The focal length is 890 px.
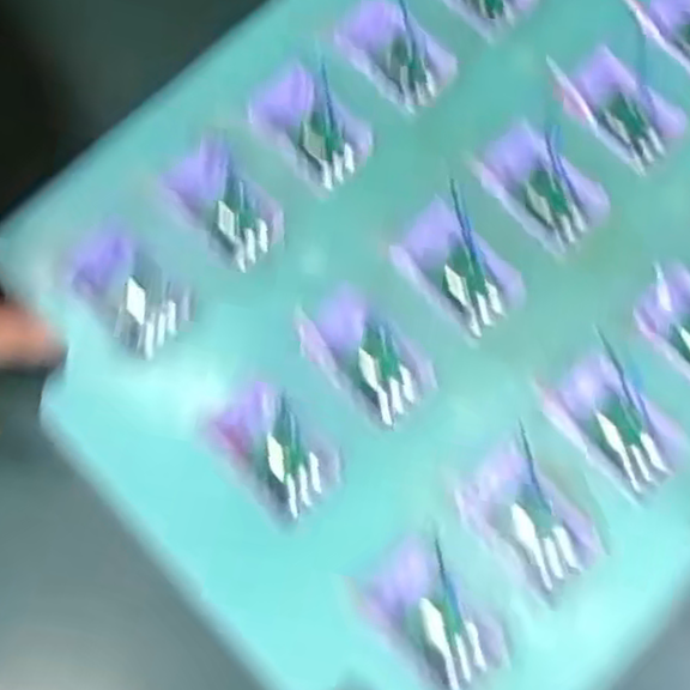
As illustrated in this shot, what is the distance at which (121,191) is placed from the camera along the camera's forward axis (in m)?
0.237

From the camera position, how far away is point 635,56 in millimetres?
233

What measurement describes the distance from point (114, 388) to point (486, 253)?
101 mm

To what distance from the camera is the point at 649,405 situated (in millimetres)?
223

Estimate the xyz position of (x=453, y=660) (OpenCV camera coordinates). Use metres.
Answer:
(0.026, 0.073, 0.221)

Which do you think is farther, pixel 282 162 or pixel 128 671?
pixel 128 671

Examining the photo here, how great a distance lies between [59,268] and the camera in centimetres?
23.3

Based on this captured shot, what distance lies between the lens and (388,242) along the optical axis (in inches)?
9.03

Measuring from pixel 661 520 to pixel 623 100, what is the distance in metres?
0.112

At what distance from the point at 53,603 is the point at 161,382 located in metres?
0.309

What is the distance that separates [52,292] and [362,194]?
0.083 m

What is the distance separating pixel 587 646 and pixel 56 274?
0.158 metres

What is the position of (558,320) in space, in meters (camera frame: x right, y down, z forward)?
(0.055, -0.007, 0.225)

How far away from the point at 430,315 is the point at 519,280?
0.082 ft

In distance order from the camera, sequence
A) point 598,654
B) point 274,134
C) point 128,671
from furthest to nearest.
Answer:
1. point 128,671
2. point 274,134
3. point 598,654

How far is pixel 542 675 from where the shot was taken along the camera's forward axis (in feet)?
0.709

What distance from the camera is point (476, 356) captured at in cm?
22.1

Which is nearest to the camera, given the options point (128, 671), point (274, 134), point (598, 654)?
point (598, 654)

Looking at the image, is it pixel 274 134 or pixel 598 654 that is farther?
pixel 274 134

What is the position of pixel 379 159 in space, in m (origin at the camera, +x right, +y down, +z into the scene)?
(0.010, -0.050, 0.232)

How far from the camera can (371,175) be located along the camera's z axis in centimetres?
23.1

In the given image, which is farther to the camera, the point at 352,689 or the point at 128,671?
the point at 128,671

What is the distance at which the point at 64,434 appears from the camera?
0.227 meters
